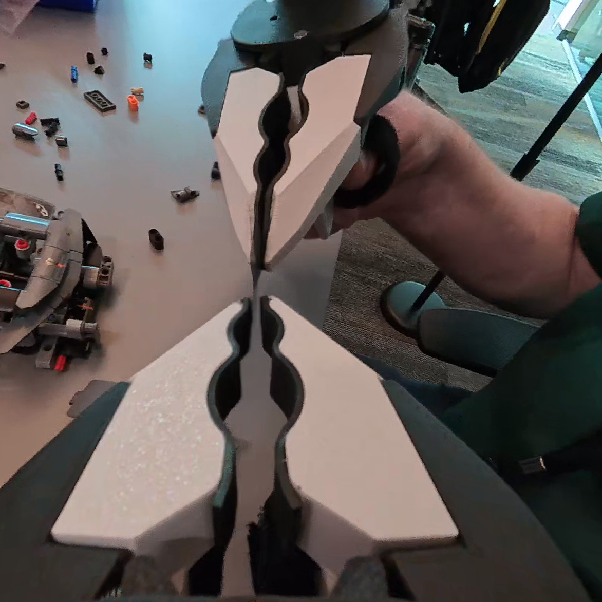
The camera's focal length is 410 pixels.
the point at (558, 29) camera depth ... 153.2 in
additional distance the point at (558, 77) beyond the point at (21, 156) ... 115.4 in
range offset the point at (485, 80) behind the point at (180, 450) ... 77.6 in
